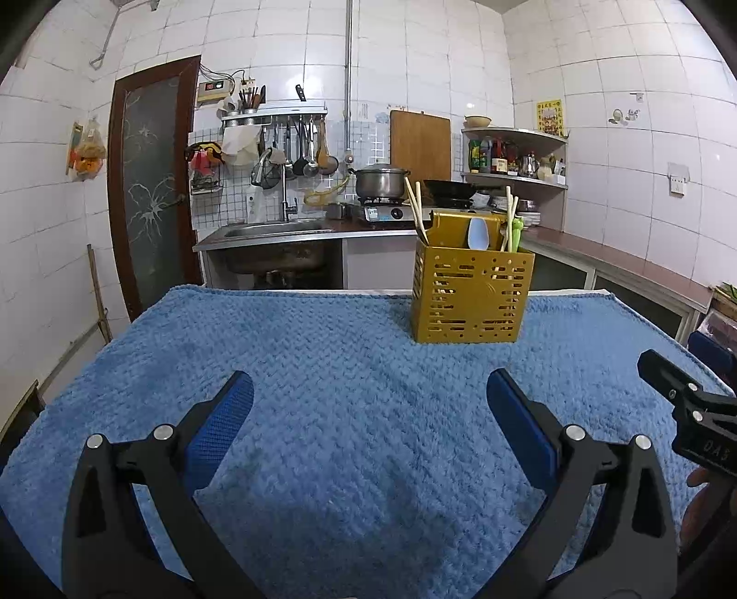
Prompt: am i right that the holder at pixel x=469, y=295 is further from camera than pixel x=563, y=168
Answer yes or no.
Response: no

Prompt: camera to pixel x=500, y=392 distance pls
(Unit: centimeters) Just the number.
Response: 9.5

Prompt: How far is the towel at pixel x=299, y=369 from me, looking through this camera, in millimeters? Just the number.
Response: 313

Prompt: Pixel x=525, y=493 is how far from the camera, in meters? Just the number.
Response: 0.154

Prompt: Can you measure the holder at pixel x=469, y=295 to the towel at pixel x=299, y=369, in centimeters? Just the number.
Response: 22.6

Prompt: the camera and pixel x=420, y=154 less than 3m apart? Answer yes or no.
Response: yes

